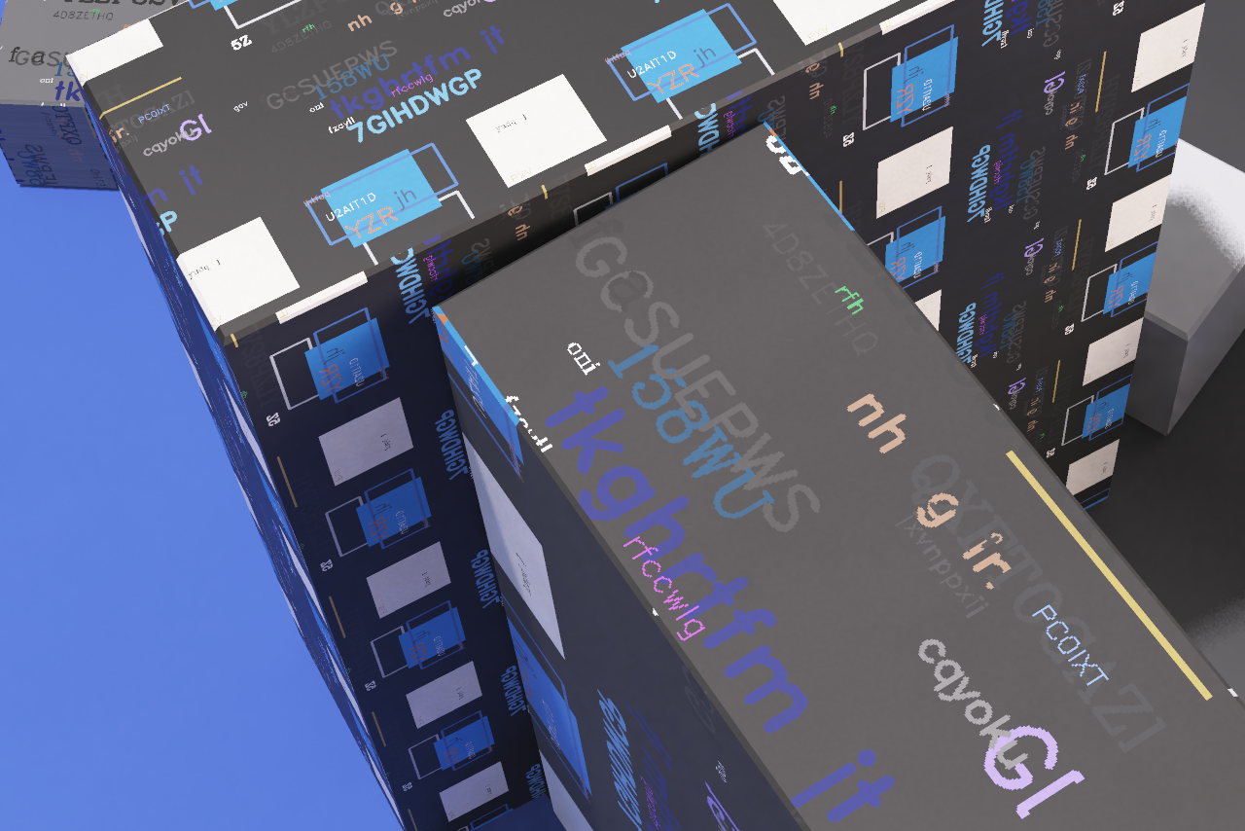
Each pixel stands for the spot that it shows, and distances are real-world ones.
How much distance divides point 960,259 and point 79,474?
24.1 centimetres

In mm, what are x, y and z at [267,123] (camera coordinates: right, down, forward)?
(-53, -44, 407)

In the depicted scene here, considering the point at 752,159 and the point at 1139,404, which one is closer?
the point at 752,159

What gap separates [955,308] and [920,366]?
0.357 feet

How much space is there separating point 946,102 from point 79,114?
10.71 inches

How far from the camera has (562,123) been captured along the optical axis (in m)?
0.403

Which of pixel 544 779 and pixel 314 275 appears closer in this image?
pixel 314 275

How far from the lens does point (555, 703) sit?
19.43 inches

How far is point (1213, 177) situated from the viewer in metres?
0.594

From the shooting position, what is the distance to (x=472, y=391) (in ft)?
1.329

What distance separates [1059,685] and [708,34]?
114 millimetres

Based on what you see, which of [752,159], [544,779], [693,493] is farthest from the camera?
[544,779]

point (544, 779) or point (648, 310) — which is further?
point (544, 779)

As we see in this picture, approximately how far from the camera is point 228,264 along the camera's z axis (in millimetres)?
395

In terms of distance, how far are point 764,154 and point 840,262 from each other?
2.2 centimetres

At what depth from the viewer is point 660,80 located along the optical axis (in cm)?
40.6

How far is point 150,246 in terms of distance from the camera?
0.443 metres

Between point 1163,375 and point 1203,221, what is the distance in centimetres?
3.4

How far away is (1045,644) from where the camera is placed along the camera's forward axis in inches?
14.39

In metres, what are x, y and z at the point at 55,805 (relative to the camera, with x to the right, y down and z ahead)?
(-0.123, 0.084, 0.588)

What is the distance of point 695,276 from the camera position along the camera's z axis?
39.7 cm

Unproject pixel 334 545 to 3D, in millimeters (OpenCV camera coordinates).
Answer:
(-48, 22, 450)

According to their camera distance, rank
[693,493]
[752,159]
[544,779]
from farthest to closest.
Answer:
[544,779] > [752,159] > [693,493]
